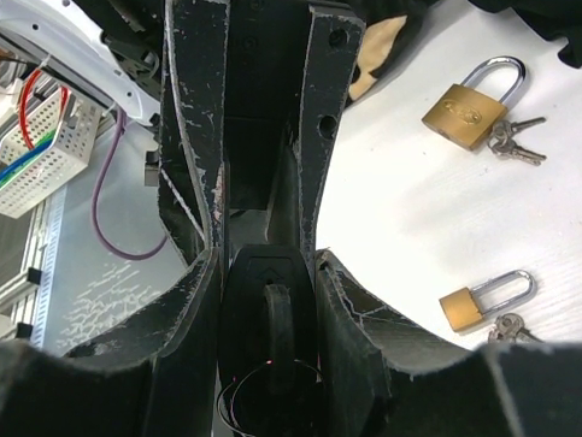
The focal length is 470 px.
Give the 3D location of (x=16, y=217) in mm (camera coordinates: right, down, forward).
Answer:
(-603, -3, 1007)

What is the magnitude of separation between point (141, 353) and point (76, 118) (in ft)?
3.136

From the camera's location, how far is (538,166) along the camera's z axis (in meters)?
0.409

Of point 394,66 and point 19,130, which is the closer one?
point 394,66

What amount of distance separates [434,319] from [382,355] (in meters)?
0.361

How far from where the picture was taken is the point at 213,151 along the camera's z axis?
0.163m

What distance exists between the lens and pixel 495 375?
34mm

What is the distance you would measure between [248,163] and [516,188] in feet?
0.979

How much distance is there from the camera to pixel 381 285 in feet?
1.477

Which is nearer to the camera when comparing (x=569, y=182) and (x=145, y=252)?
(x=569, y=182)

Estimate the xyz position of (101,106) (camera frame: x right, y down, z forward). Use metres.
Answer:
(-0.365, -0.217, 0.888)

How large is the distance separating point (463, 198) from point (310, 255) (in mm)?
317

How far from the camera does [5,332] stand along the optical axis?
2.672ft

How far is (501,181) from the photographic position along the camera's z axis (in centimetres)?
42.3

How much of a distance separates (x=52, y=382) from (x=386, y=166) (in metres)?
0.489

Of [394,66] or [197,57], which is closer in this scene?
[197,57]

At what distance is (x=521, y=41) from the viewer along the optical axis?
46.8 cm

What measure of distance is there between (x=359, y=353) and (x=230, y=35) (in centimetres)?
13.5

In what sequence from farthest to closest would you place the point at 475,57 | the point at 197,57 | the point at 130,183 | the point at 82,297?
the point at 130,183 → the point at 82,297 → the point at 475,57 → the point at 197,57

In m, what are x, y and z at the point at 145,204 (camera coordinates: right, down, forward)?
(-0.231, -0.023, 0.738)

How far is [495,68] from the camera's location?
47.3cm

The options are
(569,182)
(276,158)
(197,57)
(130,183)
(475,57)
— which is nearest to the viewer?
(197,57)

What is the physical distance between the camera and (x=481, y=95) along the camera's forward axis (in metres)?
0.452
